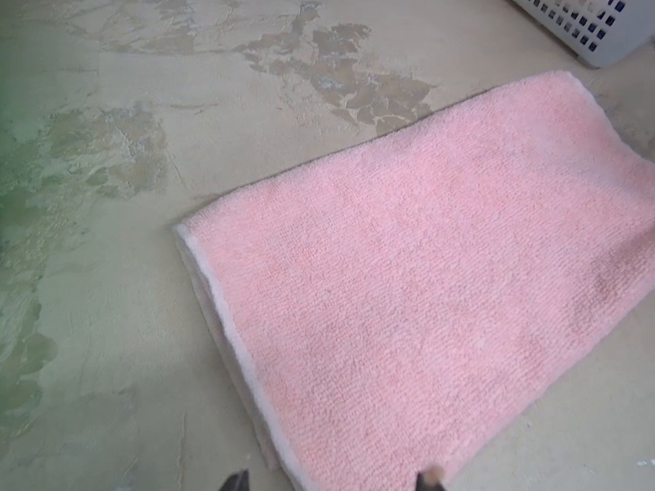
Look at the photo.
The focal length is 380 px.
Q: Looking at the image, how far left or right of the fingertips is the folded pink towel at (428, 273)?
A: Right 63 mm
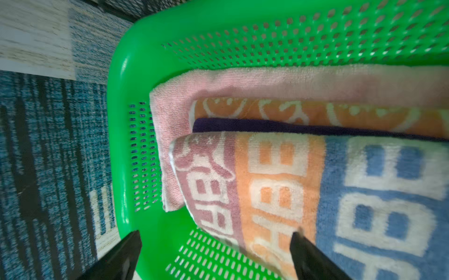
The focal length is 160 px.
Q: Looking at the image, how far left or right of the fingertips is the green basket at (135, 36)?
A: Left 70 mm
